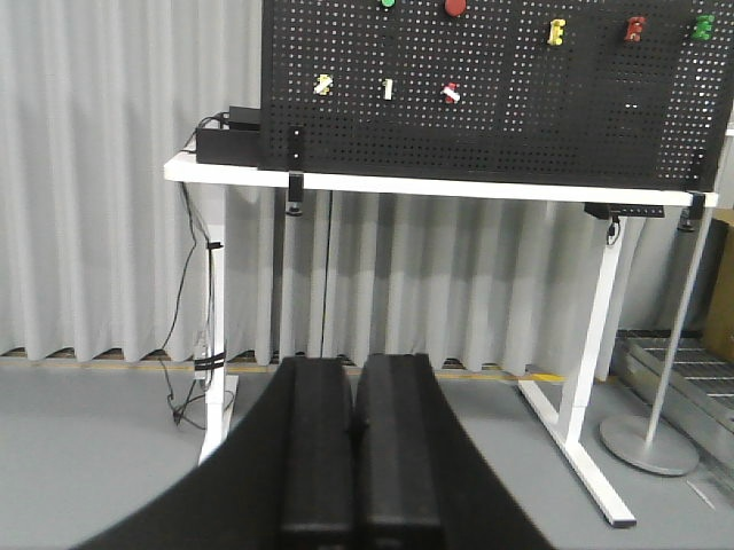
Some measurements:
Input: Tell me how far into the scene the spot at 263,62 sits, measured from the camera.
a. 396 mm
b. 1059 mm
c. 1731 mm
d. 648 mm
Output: b. 1059 mm
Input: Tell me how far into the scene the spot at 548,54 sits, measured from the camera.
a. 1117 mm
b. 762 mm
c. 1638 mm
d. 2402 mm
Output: a. 1117 mm
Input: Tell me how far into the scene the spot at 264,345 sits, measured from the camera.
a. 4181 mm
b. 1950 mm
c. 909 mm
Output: b. 1950 mm
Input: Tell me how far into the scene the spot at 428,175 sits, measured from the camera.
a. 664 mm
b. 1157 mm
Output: b. 1157 mm
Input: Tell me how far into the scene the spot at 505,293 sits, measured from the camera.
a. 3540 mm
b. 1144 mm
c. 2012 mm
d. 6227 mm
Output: c. 2012 mm
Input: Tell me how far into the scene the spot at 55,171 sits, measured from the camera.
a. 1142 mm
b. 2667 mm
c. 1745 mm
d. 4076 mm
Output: c. 1745 mm
